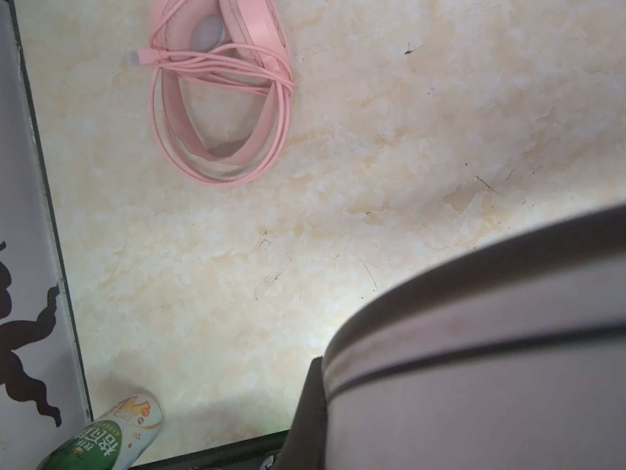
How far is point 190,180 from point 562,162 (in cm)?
48.8

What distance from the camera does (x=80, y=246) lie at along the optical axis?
0.396m

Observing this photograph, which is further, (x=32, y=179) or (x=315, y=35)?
(x=32, y=179)

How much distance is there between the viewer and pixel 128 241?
386 mm

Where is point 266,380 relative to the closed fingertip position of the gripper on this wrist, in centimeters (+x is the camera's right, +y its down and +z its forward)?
(-6.6, 13.2, 26.5)

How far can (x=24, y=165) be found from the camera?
1.441ft

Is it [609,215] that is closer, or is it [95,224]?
[609,215]

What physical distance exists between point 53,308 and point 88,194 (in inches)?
7.34

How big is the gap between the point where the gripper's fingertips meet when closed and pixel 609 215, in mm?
87

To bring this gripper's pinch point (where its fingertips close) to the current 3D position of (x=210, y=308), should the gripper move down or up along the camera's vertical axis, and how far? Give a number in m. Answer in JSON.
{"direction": "down", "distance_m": 0.045}

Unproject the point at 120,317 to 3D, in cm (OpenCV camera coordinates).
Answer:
(-26.3, 10.5, 38.8)

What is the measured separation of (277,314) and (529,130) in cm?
39.4

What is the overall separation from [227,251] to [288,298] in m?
0.102

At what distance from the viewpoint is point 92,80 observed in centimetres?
39.3

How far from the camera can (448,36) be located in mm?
324

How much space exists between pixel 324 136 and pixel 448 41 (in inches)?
7.87

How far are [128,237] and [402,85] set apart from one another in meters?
0.422

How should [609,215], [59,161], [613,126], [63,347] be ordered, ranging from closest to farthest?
[609,215]
[613,126]
[59,161]
[63,347]

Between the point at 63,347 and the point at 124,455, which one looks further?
the point at 63,347

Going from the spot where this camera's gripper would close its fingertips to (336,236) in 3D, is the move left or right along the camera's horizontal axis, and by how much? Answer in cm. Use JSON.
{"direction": "right", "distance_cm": 2.6}

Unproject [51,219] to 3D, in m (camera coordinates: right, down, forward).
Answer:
(-0.415, -0.025, 0.451)

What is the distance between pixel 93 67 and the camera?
0.393 metres

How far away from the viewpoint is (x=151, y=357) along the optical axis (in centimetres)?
38.2

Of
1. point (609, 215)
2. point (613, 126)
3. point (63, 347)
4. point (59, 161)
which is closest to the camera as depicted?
point (609, 215)

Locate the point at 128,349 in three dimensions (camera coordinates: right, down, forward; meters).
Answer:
(-0.250, 0.145, 0.387)

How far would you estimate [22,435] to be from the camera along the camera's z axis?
1.260 feet

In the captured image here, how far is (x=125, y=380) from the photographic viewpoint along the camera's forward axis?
0.387 m
